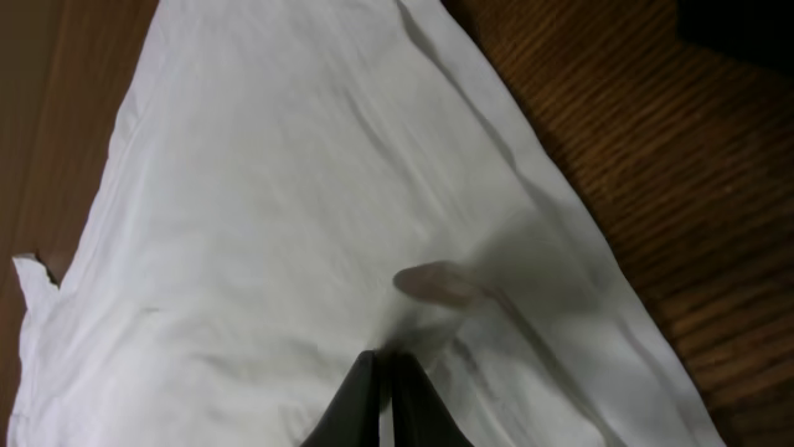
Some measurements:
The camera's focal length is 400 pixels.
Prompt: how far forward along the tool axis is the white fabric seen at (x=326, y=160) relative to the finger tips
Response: I'd say 69 mm.

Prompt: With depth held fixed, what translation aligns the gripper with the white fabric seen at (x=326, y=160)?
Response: 24 mm left and 31 mm up to line up with the white fabric seen at (x=326, y=160).

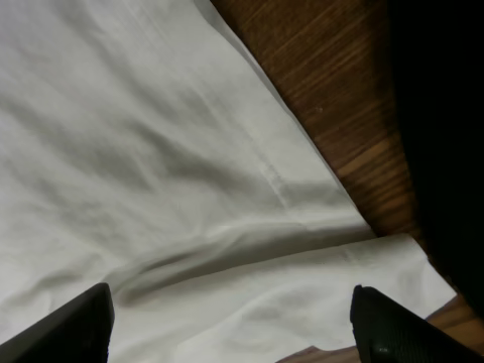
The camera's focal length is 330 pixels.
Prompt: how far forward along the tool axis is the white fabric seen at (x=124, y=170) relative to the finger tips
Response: I'd say 84 mm.

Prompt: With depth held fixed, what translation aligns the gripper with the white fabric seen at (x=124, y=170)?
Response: 60 mm left and 5 mm up to line up with the white fabric seen at (x=124, y=170).

